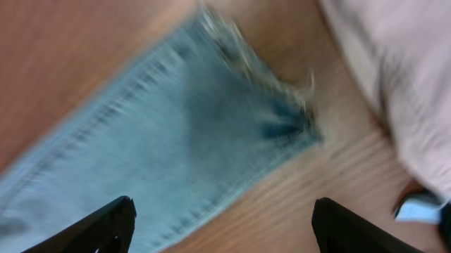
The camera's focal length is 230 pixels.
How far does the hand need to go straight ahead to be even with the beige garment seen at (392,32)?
6.1 cm
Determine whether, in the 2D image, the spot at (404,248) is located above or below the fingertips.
below
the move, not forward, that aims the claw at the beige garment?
right 9.1 cm, up 6.6 cm
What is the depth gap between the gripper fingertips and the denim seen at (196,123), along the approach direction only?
10.2 cm
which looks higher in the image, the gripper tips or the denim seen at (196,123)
the denim seen at (196,123)
